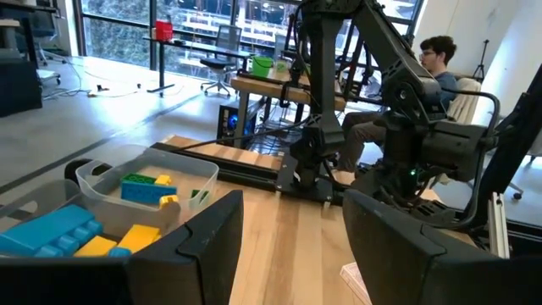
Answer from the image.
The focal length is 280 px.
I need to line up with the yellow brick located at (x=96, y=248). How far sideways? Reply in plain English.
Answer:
Measured left/right from the fingertips, the yellow brick located at (x=96, y=248) sits 23.3cm to the left.
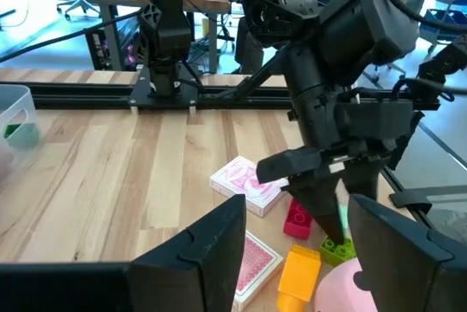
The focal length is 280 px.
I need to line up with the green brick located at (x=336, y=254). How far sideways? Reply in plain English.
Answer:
Measured left/right from the fingertips, the green brick located at (x=336, y=254) sits 5.8cm to the right.
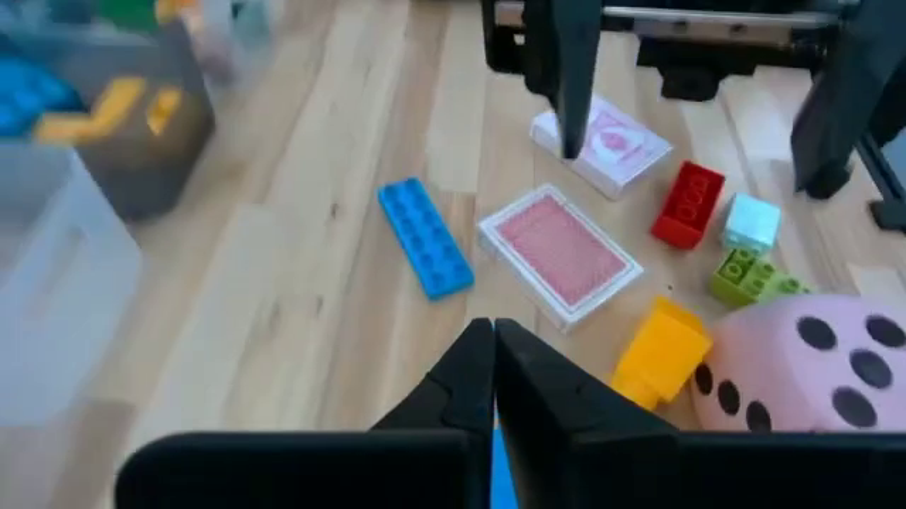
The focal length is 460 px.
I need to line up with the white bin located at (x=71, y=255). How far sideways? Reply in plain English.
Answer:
Measured left/right from the fingertips, the white bin located at (x=71, y=255) sits 21.6cm to the left.
